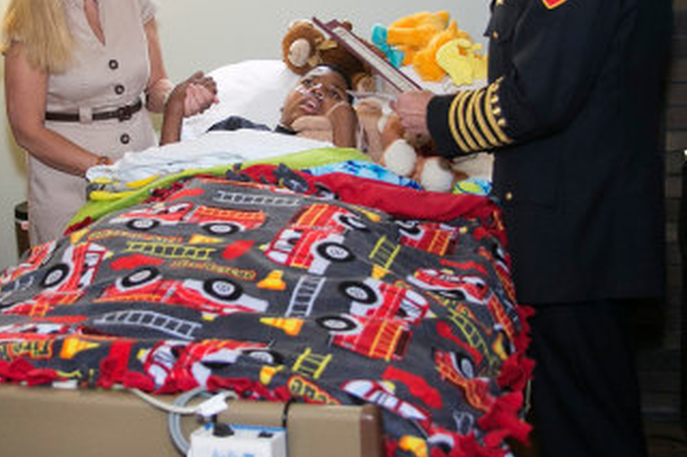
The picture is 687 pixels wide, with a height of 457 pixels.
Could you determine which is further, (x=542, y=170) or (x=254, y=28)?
(x=254, y=28)

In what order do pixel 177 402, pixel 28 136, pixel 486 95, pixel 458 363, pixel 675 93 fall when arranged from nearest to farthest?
1. pixel 177 402
2. pixel 458 363
3. pixel 486 95
4. pixel 28 136
5. pixel 675 93

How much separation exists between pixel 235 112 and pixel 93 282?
1.51 metres

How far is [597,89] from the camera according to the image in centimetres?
232

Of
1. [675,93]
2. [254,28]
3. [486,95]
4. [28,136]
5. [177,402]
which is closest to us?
[177,402]

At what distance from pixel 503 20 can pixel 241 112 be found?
48.2 inches

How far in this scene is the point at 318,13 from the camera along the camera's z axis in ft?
14.3

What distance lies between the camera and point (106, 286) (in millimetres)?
2016

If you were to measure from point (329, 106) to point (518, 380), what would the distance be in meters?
1.20

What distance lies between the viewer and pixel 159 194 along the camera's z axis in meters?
2.54

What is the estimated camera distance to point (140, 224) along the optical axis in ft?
7.34

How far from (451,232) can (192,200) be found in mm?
539

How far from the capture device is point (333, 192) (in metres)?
2.55

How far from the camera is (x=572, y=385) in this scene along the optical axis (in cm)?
241

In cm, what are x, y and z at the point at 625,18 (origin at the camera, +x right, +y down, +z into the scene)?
(53, -40, 230)

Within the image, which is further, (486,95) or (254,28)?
(254,28)

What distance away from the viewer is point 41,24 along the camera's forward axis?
118 inches

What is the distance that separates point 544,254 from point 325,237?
46 cm

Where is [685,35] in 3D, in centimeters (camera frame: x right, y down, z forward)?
(103, -59, 370)

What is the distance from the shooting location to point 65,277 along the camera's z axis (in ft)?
6.92

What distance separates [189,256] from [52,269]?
0.90 feet

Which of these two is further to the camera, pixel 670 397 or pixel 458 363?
pixel 670 397

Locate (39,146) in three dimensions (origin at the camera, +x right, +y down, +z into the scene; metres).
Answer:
(-0.80, -0.21, 3.08)
